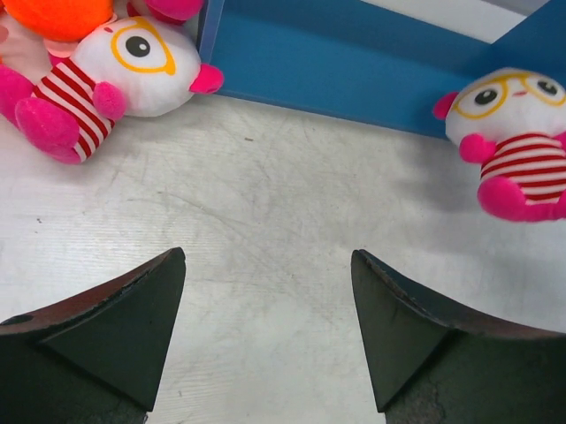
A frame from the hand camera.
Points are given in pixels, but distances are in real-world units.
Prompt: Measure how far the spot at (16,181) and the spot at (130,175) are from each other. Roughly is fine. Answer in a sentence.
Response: Between the spot at (16,181) and the spot at (130,175), the distance is 10 cm.

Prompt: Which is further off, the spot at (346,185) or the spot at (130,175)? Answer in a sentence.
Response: Of the spot at (346,185) and the spot at (130,175), the one with the larger depth is the spot at (346,185).

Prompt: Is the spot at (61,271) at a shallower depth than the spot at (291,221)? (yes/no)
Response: yes

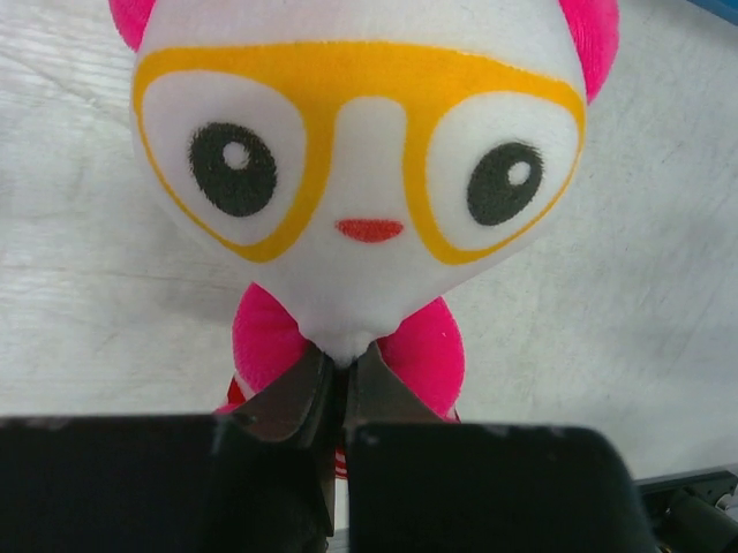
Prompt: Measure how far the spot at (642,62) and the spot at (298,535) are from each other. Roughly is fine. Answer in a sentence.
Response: Between the spot at (642,62) and the spot at (298,535), the distance is 36 cm.

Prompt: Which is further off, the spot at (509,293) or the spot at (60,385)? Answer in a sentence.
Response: Of the spot at (509,293) and the spot at (60,385), the one with the larger depth is the spot at (509,293).

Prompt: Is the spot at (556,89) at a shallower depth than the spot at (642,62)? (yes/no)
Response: yes

